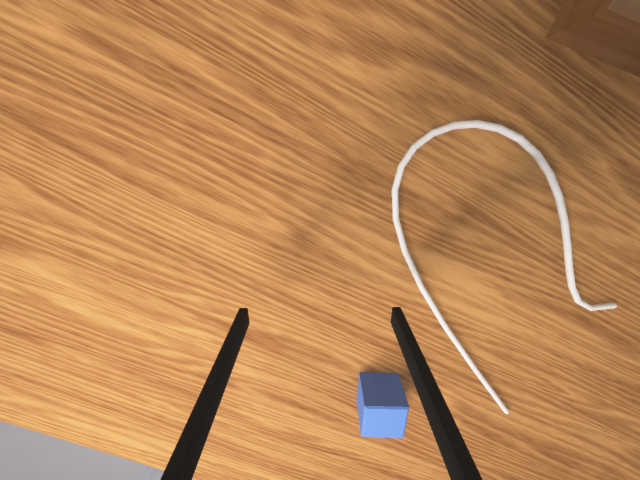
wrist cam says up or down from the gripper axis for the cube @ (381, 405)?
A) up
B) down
B

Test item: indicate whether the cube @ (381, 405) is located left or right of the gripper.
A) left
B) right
B

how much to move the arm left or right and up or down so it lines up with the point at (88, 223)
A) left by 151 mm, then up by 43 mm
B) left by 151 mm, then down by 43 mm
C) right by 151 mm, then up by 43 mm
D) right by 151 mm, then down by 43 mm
A

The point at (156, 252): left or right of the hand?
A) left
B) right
A

